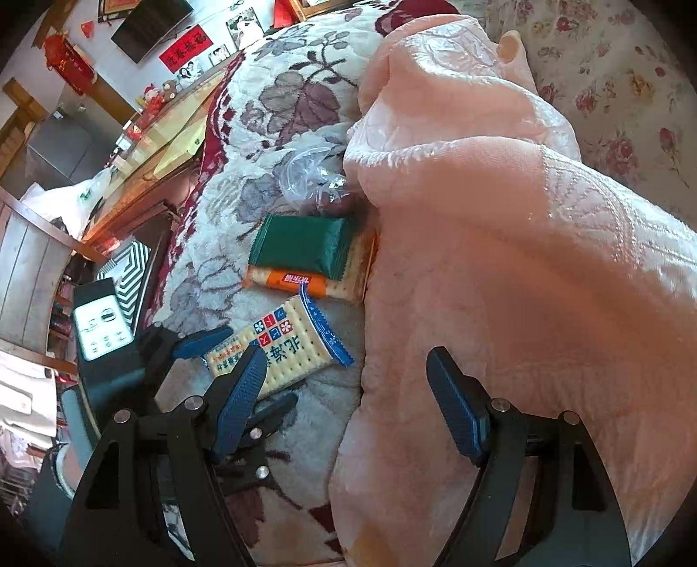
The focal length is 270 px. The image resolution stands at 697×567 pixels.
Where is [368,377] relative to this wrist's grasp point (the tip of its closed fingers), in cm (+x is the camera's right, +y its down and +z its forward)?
(1.6, 2.8, 5.2)

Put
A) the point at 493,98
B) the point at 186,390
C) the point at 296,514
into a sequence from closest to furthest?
the point at 493,98 → the point at 296,514 → the point at 186,390

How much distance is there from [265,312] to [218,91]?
0.48 metres

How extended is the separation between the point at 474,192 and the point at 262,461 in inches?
7.05

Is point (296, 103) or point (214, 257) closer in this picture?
point (214, 257)

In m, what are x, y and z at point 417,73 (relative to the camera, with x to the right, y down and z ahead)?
(0.058, -0.169, 0.160)

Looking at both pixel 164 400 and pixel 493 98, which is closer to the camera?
pixel 493 98

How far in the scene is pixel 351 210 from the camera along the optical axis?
8.15 inches

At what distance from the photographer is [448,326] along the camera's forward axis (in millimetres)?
121

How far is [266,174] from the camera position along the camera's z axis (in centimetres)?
31.8

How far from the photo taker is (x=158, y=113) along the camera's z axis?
145.3 centimetres

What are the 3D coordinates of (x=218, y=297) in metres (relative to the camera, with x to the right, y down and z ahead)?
(-0.132, 0.012, 0.260)

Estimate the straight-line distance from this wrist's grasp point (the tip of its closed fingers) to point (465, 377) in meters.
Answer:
0.06

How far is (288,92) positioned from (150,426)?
0.43 meters

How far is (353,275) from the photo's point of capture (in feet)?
0.67

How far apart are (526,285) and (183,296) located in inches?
13.04

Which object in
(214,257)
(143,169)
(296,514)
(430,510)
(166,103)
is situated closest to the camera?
(430,510)

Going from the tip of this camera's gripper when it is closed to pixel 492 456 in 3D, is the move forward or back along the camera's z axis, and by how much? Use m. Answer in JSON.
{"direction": "back", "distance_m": 0.078}

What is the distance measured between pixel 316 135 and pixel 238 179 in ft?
0.42

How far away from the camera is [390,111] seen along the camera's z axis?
0.696 ft

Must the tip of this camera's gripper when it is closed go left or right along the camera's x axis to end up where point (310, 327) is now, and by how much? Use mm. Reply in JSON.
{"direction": "left", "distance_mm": 26}

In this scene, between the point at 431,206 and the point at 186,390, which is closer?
the point at 431,206

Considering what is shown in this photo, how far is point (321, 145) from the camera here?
1.035 feet

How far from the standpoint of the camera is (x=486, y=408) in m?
0.07

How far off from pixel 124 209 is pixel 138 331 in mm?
635

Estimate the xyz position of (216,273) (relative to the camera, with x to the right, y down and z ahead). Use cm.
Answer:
(-14.3, -1.4, 27.6)

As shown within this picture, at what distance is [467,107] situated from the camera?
0.14 metres
